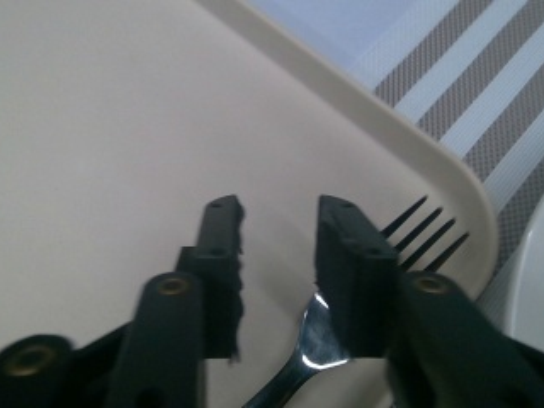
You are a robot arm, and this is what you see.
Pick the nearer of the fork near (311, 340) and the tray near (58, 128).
the fork
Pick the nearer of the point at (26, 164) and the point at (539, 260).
the point at (539, 260)
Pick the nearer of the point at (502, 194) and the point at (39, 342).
the point at (39, 342)
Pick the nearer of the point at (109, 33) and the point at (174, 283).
the point at (174, 283)
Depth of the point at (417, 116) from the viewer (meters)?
0.158 m
